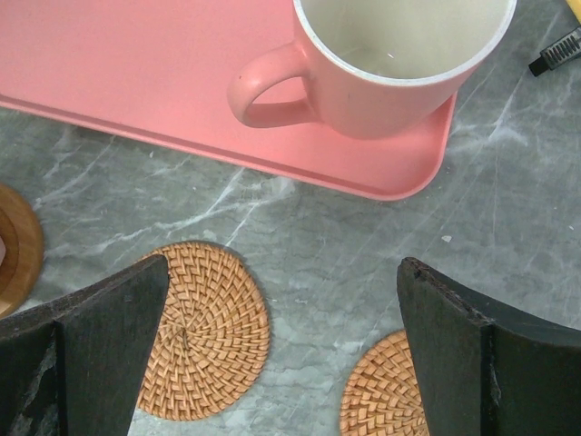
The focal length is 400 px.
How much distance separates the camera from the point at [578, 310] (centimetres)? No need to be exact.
23 centimetres
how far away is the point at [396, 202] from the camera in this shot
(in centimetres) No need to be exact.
24 centimetres
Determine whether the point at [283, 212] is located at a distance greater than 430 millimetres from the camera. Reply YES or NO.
NO
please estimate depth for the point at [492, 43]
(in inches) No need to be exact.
5 inches
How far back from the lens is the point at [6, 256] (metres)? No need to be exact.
0.23 metres
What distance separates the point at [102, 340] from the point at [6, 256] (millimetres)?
176 millimetres
